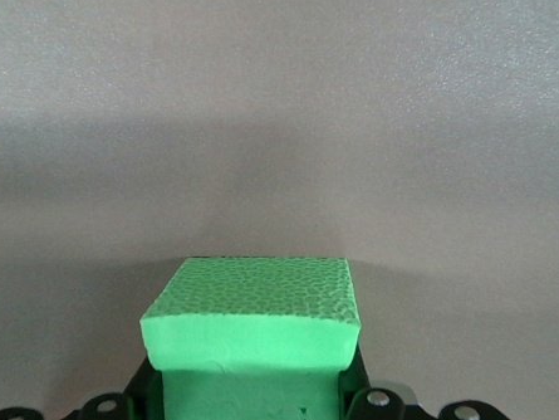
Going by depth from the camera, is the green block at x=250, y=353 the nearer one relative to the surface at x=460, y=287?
Yes
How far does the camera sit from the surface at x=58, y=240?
18.9 centimeters
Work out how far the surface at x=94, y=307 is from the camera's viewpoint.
19.4 centimeters
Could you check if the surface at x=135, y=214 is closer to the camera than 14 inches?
Yes
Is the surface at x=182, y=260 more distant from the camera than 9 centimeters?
Yes
